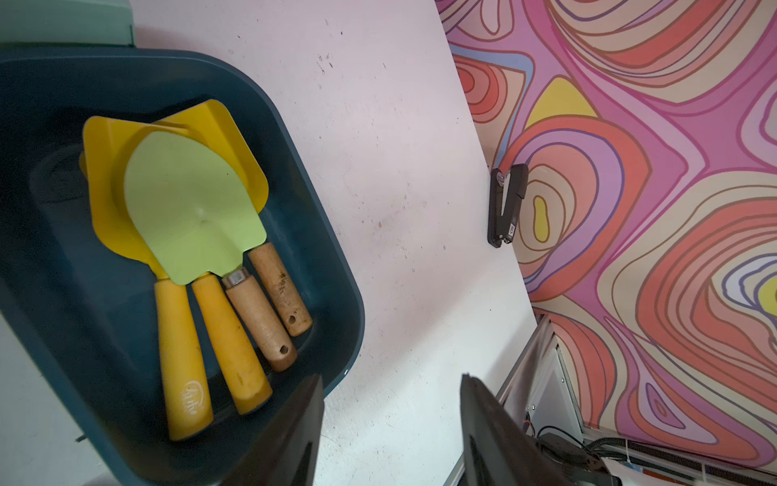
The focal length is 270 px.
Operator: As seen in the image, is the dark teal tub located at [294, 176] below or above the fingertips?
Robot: In the image, the dark teal tub located at [294, 176] is above the fingertips.
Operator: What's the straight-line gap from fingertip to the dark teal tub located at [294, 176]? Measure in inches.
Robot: The separation between the fingertips and the dark teal tub located at [294, 176] measures 7 inches.
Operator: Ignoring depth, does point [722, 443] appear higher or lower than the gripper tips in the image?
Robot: Point [722, 443] is lower in the image.
